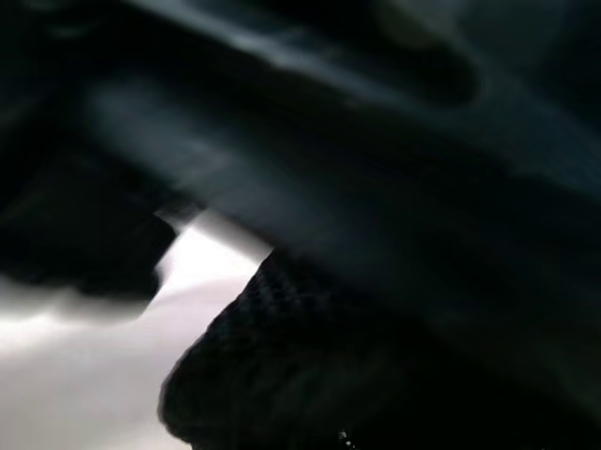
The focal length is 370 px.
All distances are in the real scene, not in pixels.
**Question:** Pixel (538, 348) to pixel (246, 435), how far? Roughly is fine. Spell it out.
**Answer:** Four inches

**Question:** From the camera, how far is pixel (286, 345)? Roughly is fine. Spell it out.
**Answer:** Two inches

**Question:** From the camera's point of view, is pixel (246, 435) or pixel (527, 376) farther away?
**Answer:** Pixel (527, 376)

**Question:** distance between pixel (527, 376) and pixel (186, 372)? Roughly is fine. Spell it out.
**Answer:** Three inches

**Question:** Need to know the nearer one: pixel (204, 351) or pixel (538, 348).
**Answer:** Pixel (204, 351)

**Question:** what is distance of pixel (394, 357) to the camera
Roughly is fine. Spell it out.
**Answer:** Two inches

